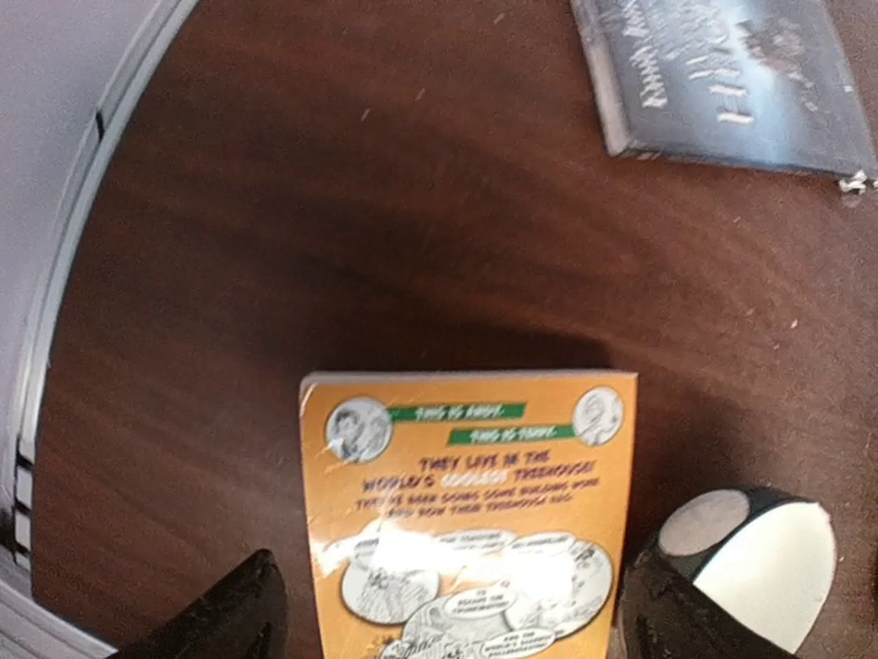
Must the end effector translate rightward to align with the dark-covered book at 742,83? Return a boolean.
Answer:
true
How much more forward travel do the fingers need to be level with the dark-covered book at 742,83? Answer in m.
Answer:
0.165 metres
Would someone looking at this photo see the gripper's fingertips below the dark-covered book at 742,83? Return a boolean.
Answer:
true
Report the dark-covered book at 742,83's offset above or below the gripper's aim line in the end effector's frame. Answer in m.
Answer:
0.136 metres up
